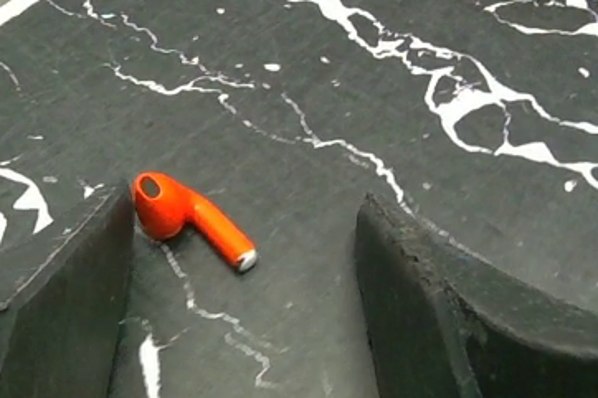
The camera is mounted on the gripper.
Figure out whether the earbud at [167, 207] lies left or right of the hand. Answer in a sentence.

Horizontally, the earbud at [167, 207] is offset from the gripper to the left.

